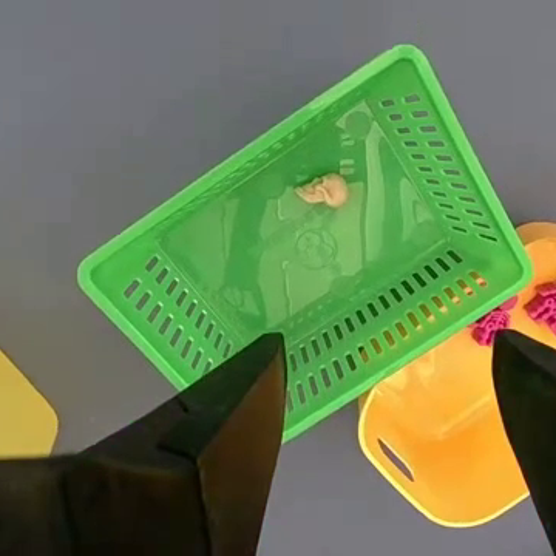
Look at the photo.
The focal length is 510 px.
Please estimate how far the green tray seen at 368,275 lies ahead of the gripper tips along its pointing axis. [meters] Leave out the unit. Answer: 0.150
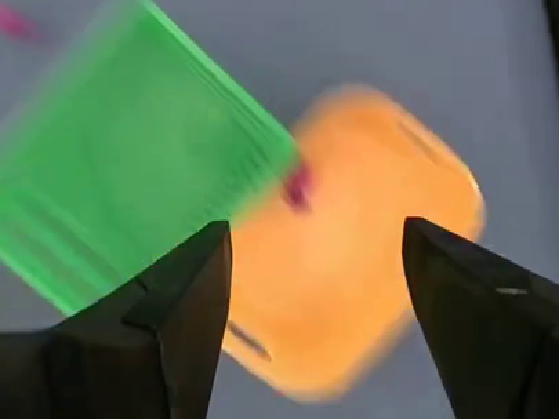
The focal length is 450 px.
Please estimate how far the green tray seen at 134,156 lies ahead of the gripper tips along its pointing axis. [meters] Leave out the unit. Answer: 0.171
